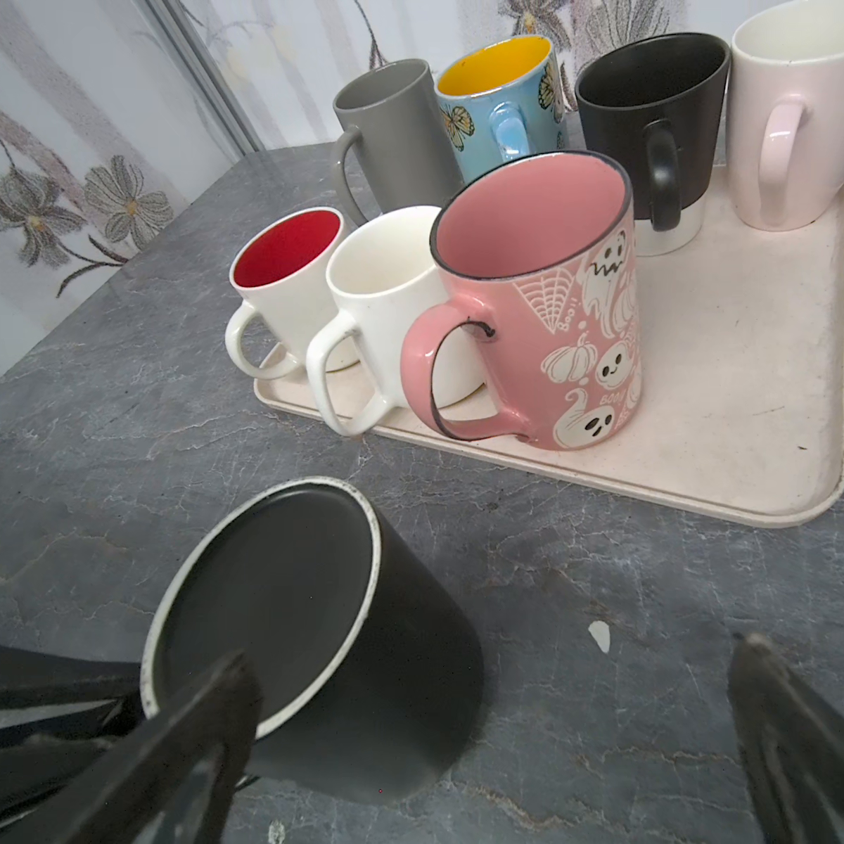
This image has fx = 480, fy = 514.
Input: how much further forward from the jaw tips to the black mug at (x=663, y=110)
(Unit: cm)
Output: Roughly 23.6 centimetres
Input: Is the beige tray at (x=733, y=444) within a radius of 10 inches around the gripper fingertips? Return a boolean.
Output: True
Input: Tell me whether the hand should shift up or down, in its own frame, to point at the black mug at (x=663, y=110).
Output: Up
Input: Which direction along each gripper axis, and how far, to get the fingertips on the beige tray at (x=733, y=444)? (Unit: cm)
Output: Right 12.4 centimetres; down 3.7 centimetres; forward 14.4 centimetres
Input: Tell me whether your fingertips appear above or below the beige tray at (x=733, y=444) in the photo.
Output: Below
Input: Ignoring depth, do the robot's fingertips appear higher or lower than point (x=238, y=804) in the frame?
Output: Higher
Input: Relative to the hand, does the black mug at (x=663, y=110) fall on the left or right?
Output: Right
